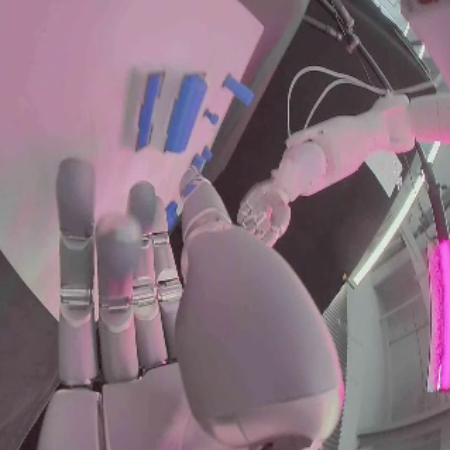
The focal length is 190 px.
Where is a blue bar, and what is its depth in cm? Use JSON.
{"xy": [154, 82], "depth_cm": 11.0}
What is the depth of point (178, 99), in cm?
13.8
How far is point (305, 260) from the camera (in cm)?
105.8
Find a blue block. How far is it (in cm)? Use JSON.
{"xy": [186, 106], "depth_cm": 14.1}
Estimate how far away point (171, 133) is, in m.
0.159
